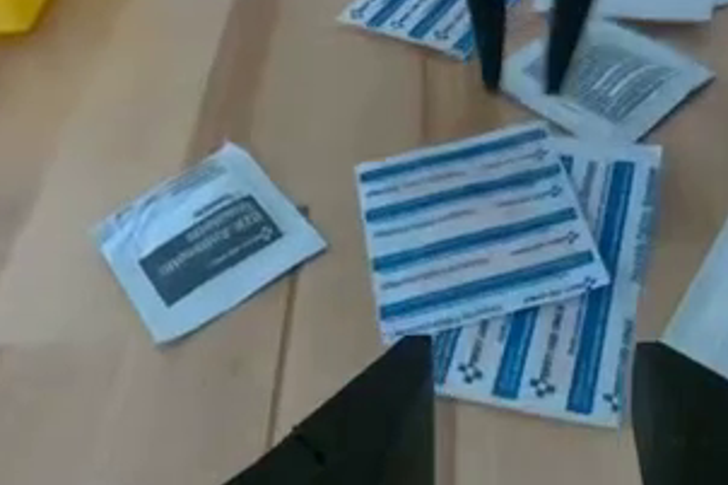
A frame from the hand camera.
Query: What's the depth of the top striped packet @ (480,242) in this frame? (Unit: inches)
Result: About 8.4 in from the camera.
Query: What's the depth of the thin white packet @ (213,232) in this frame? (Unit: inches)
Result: About 8.8 in from the camera.
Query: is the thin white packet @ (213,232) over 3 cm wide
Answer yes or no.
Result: Yes
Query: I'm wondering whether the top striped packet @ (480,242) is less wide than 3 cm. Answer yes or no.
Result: No
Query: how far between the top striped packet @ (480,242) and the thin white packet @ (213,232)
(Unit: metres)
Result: About 0.077 m.
